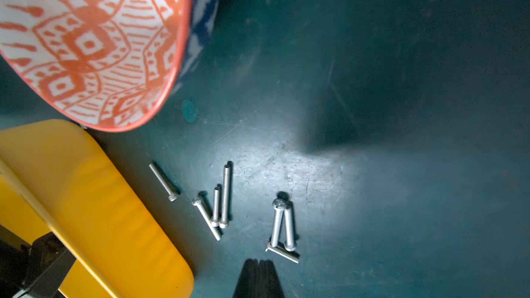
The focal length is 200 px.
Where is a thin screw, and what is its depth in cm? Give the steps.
Position in the image: (155, 170)
Edges: (149, 164), (175, 199)
Size in pixels = √((175 - 149)² + (199 - 164)²) = 44 px
True size ≈ 3.6 cm
Distance = focal length × true size / size in pixels = 200 × 3.6 / 44 = 16.4 cm
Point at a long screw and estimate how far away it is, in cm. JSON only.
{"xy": [279, 204], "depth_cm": 13.6}
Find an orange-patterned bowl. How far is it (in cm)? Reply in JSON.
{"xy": [100, 42], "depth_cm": 10.6}
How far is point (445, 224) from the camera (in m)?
0.106
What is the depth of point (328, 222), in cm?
13.4
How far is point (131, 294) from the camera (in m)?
0.165
